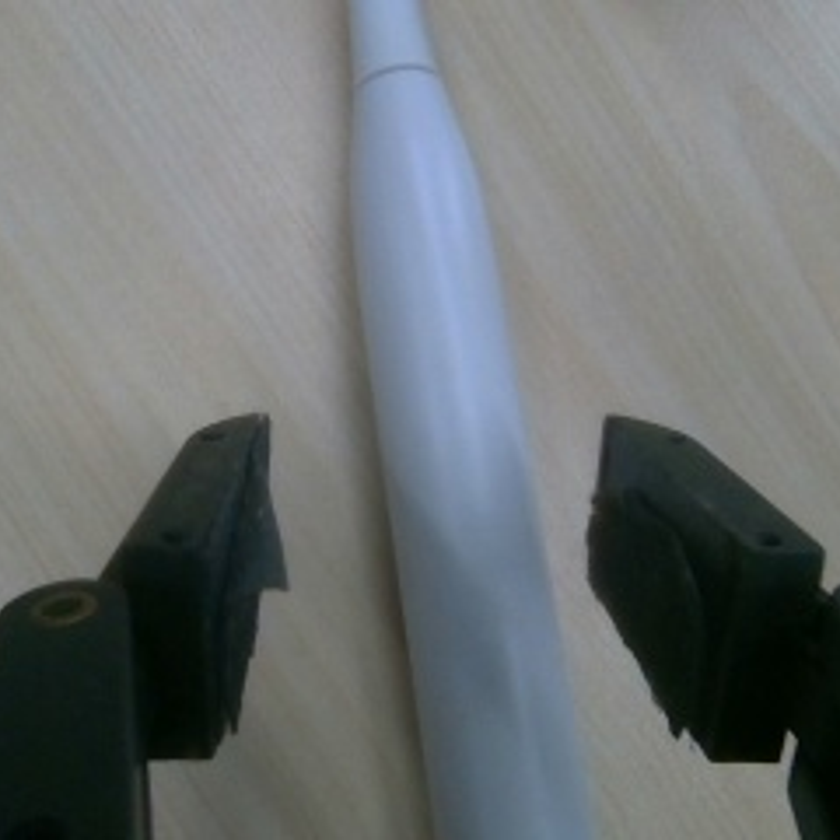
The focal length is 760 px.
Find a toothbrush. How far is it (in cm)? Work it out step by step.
Location: (505, 771)
Endpoints: (379, 433), (518, 412)
Size in the image = sqrt((518 - 379)^2 + (433 - 412)^2) = 141 px
Real size: about 2.4 cm
Distance = focal length * real size / size in the image = 760 * 2.4 / 141 = 12.9 cm
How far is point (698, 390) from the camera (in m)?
0.16
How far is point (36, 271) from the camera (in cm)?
14.0
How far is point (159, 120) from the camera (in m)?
0.15
